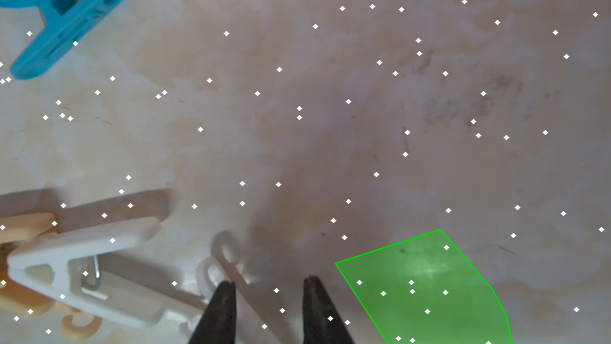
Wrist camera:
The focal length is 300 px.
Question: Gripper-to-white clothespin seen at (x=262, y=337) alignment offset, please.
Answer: Move 0.4 cm left and 1.6 cm down.

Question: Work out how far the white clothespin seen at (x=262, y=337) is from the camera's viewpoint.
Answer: It's 10.2 cm away.

